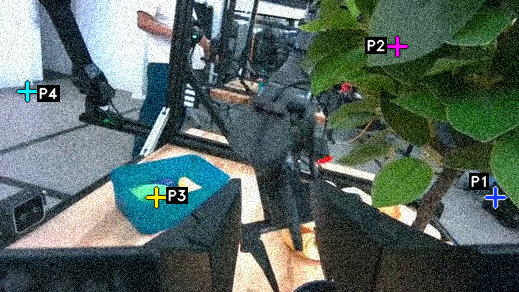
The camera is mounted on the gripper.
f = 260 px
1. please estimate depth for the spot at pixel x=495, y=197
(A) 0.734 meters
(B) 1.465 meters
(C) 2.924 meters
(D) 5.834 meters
(C)
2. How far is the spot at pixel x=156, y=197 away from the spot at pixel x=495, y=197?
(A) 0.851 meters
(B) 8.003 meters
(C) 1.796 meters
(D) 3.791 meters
(D)
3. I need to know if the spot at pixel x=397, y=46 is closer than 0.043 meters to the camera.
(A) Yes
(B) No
(B)
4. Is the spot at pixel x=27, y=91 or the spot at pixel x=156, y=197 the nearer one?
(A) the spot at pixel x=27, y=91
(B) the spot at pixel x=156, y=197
(B)
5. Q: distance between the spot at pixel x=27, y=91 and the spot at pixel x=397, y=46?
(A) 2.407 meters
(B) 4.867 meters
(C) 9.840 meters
(B)
